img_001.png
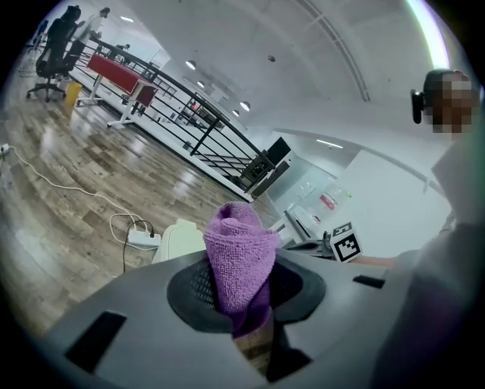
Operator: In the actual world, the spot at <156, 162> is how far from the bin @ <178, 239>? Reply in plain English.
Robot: About 4.4 ft, straight-line.
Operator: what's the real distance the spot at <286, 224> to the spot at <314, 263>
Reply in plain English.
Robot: ~2.6 ft
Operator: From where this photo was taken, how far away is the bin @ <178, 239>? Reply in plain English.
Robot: That's 1.4 ft.
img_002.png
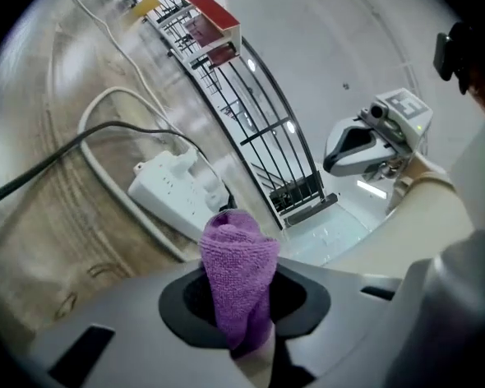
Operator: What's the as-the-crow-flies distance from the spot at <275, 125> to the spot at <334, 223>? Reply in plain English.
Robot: Approximately 12.2 ft.
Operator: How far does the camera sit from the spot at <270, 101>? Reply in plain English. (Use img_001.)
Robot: Roughly 11.8 ft from the viewpoint.
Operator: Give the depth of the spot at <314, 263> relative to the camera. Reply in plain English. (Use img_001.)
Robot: It's about 0.2 ft away.
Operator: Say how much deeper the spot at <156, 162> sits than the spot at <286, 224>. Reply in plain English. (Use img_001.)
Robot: The spot at <156, 162> sits 1.7 ft further back.
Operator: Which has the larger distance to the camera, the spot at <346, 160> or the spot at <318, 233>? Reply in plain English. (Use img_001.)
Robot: the spot at <346, 160>
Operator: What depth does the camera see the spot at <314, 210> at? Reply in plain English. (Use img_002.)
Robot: Maybe 7.1 ft.
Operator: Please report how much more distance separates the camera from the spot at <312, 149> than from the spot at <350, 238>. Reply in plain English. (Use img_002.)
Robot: I'd say 4.2 ft.
